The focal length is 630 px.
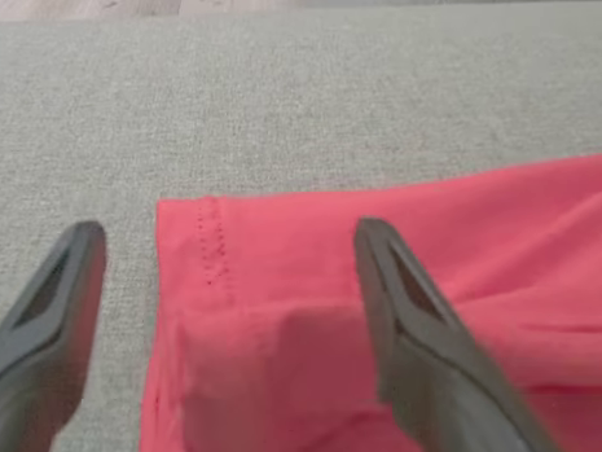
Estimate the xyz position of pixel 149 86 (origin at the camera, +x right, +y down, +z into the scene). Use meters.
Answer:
(-0.066, -0.061, 0.269)

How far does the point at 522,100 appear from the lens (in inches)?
9.99

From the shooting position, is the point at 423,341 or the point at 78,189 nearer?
the point at 423,341

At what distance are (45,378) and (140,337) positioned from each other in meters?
0.092

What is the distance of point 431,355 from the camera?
3.22 inches

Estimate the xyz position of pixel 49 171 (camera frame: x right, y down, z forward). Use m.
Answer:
(-0.090, -0.019, 0.218)

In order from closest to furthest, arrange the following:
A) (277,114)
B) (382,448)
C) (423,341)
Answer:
(423,341) < (382,448) < (277,114)

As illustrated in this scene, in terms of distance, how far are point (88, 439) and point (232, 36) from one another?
0.223m

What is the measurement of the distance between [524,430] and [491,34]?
274 mm

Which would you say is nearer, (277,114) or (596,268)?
(596,268)

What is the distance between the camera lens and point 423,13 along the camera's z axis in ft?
1.134

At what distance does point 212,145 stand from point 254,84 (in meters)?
0.050

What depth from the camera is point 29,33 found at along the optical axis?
1.094ft

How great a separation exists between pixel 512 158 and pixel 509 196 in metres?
0.051

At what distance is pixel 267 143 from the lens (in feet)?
0.754

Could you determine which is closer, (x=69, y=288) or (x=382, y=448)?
(x=69, y=288)

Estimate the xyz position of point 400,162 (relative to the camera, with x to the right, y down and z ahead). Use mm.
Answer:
(34, -22, 221)

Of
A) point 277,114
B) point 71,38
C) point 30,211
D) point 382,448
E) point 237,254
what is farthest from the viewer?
point 71,38

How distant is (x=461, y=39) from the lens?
307 millimetres

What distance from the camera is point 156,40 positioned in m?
0.311

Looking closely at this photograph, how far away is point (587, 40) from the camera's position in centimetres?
30.5

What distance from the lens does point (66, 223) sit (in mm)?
197
